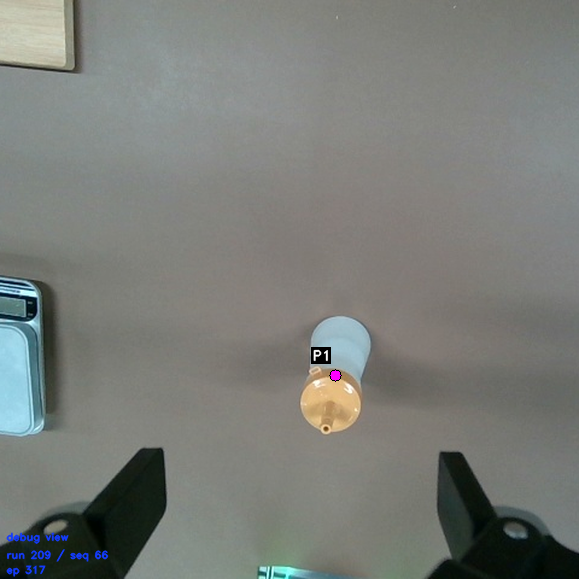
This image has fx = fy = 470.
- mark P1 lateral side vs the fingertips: Right
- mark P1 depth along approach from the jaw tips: 24.6 cm
